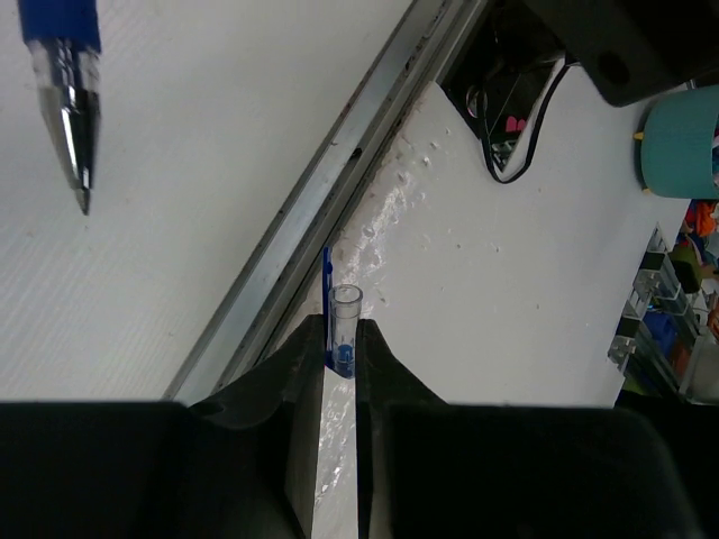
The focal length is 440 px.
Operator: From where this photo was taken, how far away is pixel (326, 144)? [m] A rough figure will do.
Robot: That's 0.32 m.
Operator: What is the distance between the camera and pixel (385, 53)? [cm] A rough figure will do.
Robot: Approximately 34 cm.
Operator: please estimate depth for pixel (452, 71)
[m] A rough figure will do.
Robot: 0.37 m from the camera.
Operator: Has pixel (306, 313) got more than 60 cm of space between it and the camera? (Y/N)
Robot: N.
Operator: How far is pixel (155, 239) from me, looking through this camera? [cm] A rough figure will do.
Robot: Depth: 25 cm.
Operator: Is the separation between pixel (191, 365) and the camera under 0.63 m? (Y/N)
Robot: Y.
